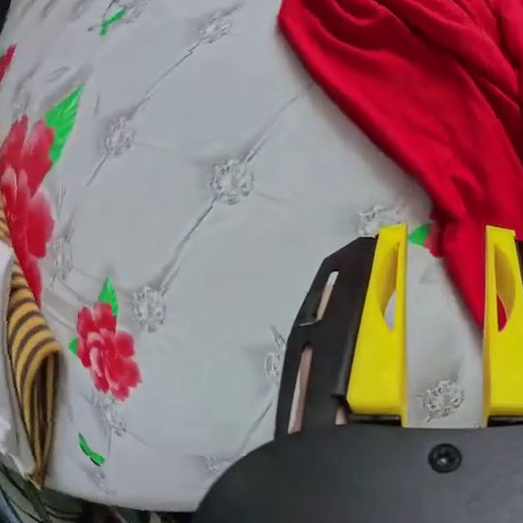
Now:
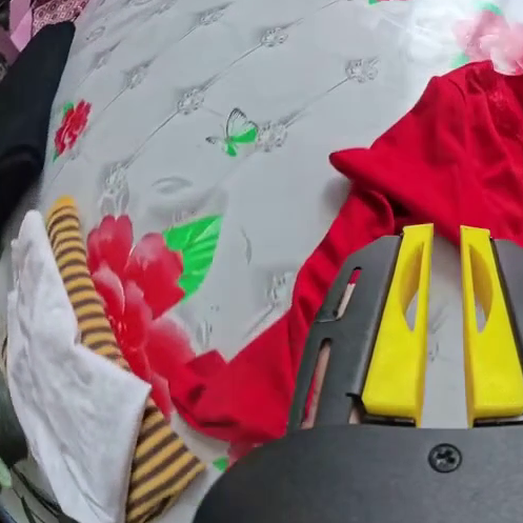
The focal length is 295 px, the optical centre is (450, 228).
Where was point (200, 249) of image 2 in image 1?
[67, 122]
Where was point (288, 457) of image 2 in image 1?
on the gripper
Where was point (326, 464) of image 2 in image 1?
on the gripper
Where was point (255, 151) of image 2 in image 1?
[120, 28]
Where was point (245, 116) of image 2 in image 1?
[119, 5]
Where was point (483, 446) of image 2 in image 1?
on the gripper
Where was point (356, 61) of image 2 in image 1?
out of view
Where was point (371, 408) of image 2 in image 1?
on the gripper
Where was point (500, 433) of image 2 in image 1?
on the gripper
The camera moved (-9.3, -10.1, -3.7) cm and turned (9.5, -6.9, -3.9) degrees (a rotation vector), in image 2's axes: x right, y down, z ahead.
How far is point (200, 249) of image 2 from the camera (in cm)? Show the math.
Match in image 1: (67, 122)
Lens distortion: too large to triangulate
Depth ≈ 17.8 cm
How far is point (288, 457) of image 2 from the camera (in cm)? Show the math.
Match in image 1: it moves with the camera, so can't triangulate
Depth ≈ 4.2 cm
